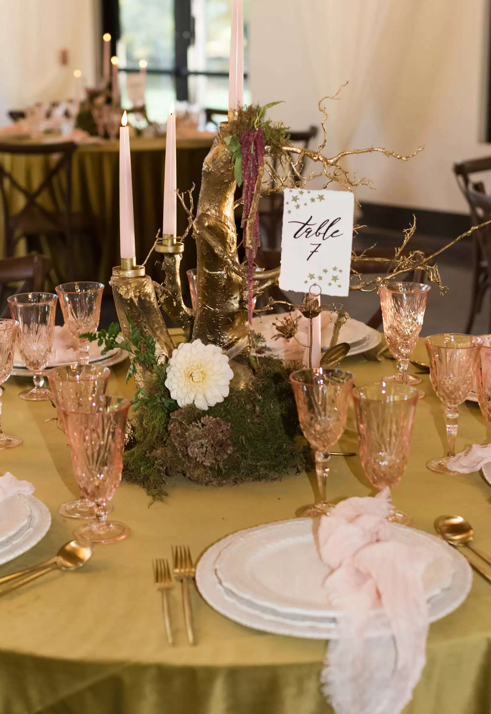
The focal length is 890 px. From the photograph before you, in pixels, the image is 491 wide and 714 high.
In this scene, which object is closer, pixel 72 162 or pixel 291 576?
pixel 291 576

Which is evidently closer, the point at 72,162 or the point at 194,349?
the point at 194,349

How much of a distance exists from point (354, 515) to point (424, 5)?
6178 mm

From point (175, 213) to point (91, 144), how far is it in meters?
4.03

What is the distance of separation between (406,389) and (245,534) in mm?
252

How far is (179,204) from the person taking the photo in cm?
539

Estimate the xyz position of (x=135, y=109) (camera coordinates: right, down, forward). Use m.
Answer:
(-0.70, -1.57, 5.60)

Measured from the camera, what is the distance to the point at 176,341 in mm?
1826

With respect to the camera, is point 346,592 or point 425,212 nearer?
point 346,592

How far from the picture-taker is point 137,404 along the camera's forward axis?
129cm

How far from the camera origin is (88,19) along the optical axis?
30.8 feet

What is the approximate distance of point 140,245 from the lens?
17.2 feet

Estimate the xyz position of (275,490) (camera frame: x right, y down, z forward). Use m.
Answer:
(0.04, 0.18, 1.20)

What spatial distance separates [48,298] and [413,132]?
18.6 feet

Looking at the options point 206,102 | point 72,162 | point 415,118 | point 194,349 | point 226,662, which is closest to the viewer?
point 226,662

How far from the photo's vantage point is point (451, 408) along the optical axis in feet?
4.18

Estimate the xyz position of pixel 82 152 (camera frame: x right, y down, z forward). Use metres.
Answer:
(-0.92, -1.15, 4.98)

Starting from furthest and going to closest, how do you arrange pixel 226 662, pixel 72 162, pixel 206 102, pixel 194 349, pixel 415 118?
pixel 206 102 → pixel 415 118 → pixel 72 162 → pixel 194 349 → pixel 226 662

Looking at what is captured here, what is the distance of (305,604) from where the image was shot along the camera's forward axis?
0.87 m

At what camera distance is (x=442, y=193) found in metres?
6.60

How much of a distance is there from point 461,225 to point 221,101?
3.32 meters

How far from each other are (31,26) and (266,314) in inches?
310

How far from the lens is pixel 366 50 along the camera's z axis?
6340 millimetres
